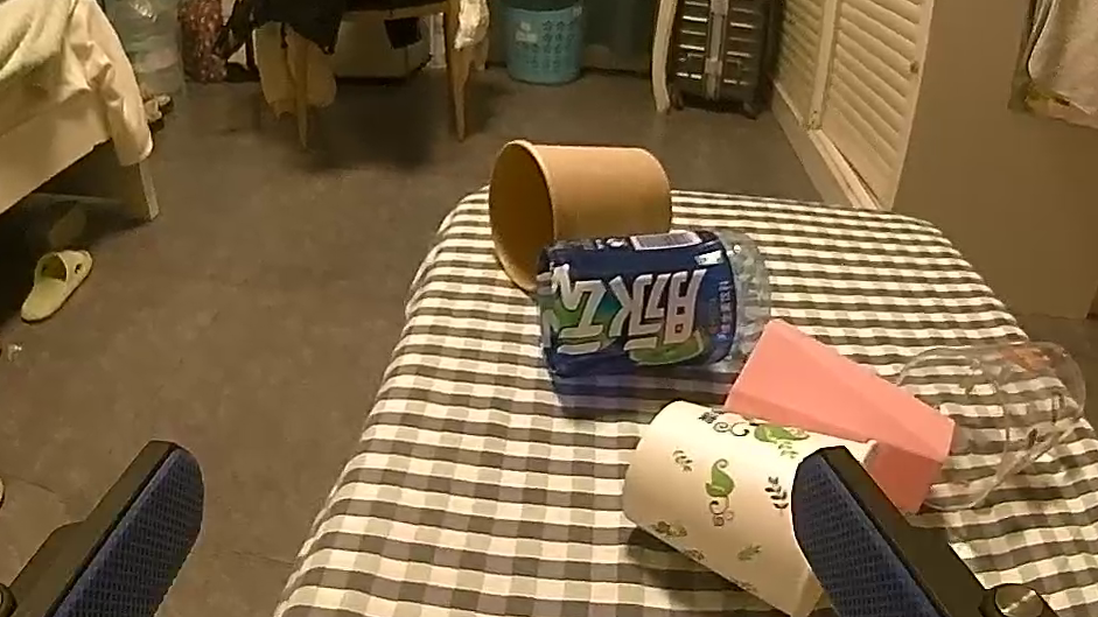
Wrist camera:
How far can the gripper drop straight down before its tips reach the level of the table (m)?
0.135
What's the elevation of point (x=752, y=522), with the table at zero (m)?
0.049
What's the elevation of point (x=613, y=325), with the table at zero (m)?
0.042
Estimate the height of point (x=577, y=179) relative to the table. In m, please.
0.073
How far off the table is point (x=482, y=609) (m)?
0.000
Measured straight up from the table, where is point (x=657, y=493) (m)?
0.040
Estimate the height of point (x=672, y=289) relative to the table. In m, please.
0.056
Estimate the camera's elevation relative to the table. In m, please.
0.227
